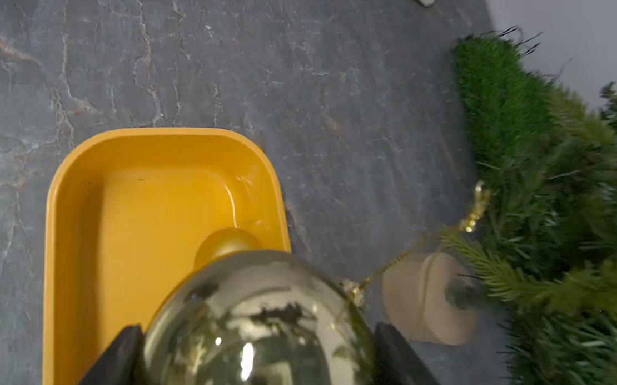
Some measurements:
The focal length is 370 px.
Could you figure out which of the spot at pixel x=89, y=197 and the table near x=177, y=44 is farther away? the table near x=177, y=44
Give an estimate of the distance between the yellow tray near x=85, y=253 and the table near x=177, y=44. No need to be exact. around 21cm
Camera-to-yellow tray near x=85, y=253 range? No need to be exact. around 27cm
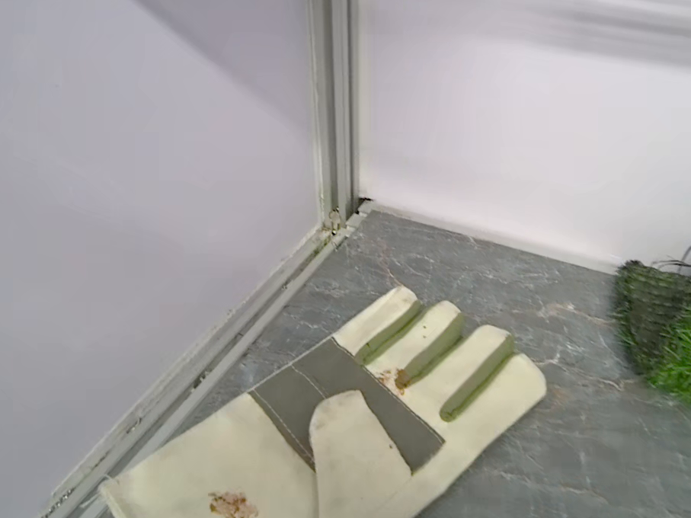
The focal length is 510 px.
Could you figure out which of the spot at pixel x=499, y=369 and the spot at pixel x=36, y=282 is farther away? the spot at pixel x=499, y=369
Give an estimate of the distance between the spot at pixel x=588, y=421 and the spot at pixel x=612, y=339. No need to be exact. around 8cm
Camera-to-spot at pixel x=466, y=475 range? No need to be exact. around 30cm
